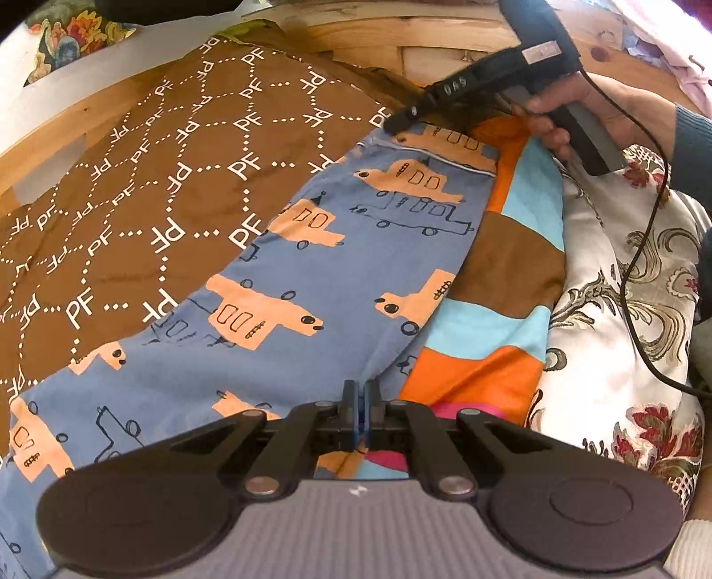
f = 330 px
Check whether the distance from the camera to pixel column 321, row 132 is below 800 millimetres. Answer in JSON.
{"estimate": true}
What depth does the camera see the glossy floral fabric seen at column 613, row 311 at? In millimetres, please. Answer in JSON.
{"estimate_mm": 176}
Estimate how far from the lens pixel column 138, row 339 is. In millimetres, please. Answer in JSON.
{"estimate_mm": 197}
Relative to the camera, is pixel column 93, row 359 farther off than pixel column 558, row 437? Answer in JSON.
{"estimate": true}
